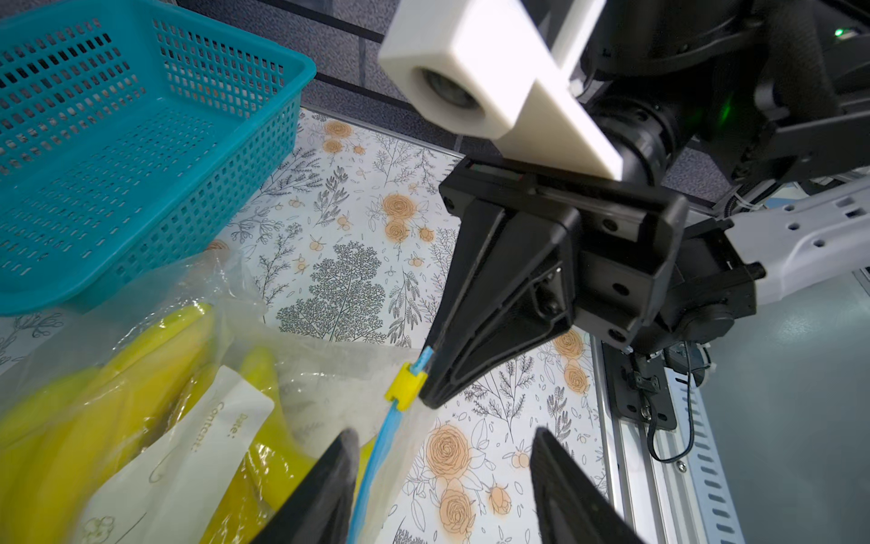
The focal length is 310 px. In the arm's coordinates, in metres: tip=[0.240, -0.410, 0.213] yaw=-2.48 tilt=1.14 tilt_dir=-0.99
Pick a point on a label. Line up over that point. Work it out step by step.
Label: pixel (155, 503)
Spot straight below the gripper: (398, 494)
Gap right in the image ≈ -0.129 m
Gap up in the image ≈ -0.009 m
Image right, in the arm's axes = (cos(yaw), sin(yaw)) = (cos(-2.48), sin(-2.48)) = (-0.789, -0.614)
Image up, in the arm's axes = (-sin(yaw), cos(yaw)) = (0.614, -0.789)
Move = gap right × image right + gap up × image up = -0.129 × (-0.789, -0.614) + (-0.009) × (0.614, -0.789) = (0.096, 0.086) m
Goal = tip + move = (0.240, -0.410) + (0.096, 0.086) = (0.336, -0.324) m
Length of the move = √(0.096² + 0.086²) = 0.129 m
Already lined up (within 0.02 m)? 0.129 ≥ 0.02, so no
